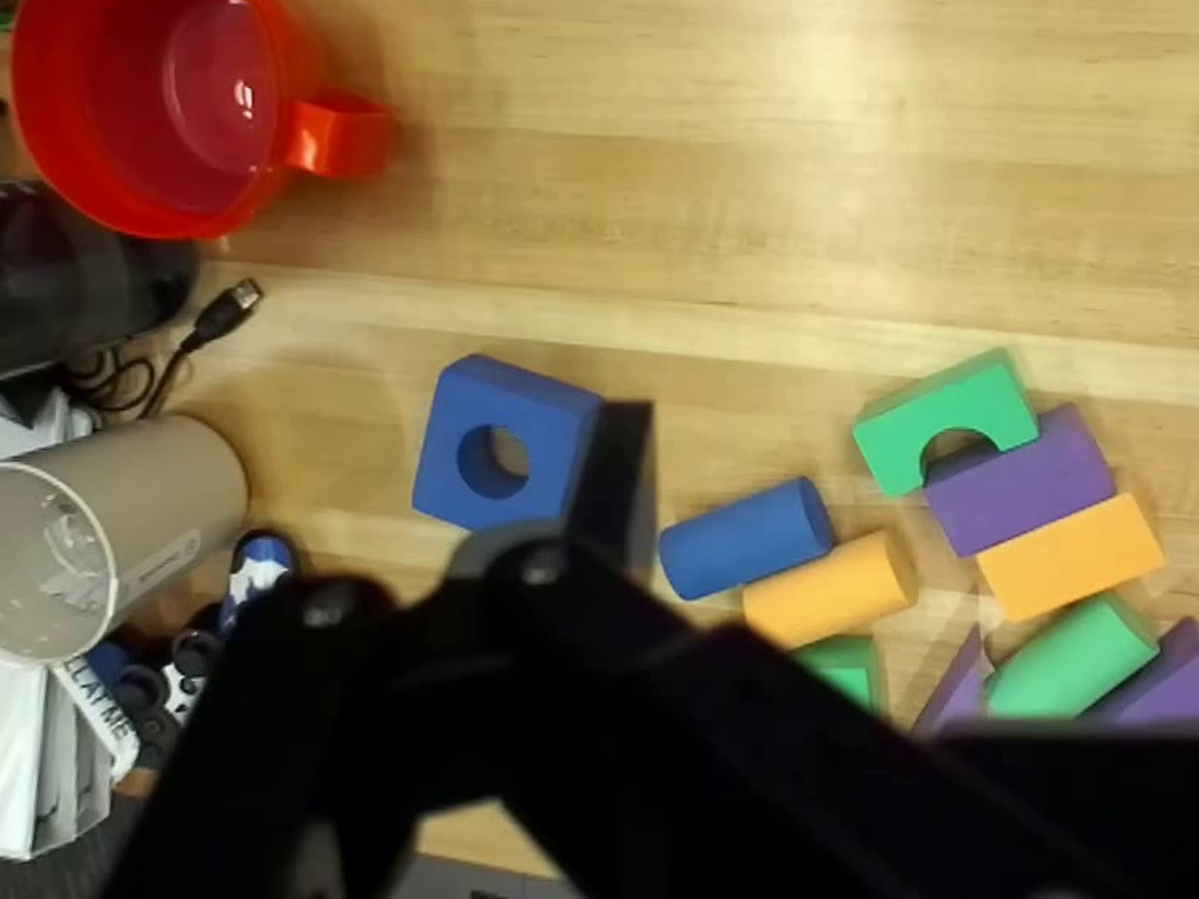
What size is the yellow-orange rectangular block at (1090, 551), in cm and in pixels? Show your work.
Real span ≈ 7.4 cm
Opposite edges: (992, 592), (1149, 527)
Span in pixels = √((1149 − 992)² + (592 − 527)²) = 170 px
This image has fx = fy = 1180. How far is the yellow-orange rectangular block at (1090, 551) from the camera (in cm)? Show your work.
Distance from the camera = focal length × real span / span in pixels = 1180 × 7.4 / 170 = 51.4 cm
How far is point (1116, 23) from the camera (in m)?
0.512
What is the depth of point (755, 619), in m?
0.551
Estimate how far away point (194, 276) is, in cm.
62.9
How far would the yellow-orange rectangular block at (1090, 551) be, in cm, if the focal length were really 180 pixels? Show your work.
Distance from the camera = focal length × real span / span in pixels = 180 × 7.4 / 170 = 7.8 cm
